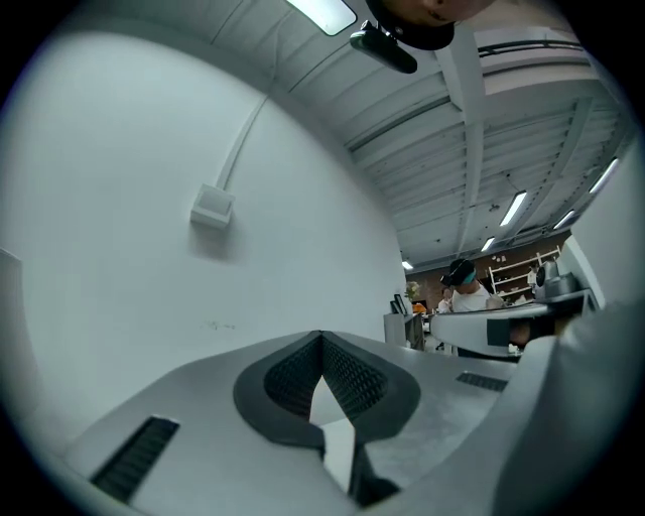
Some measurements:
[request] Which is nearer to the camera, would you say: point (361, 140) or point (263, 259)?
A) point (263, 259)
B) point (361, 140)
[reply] A
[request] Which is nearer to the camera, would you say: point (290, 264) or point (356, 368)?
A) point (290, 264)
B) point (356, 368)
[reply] B
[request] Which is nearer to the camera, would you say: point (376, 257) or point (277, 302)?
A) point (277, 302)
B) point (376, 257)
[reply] A
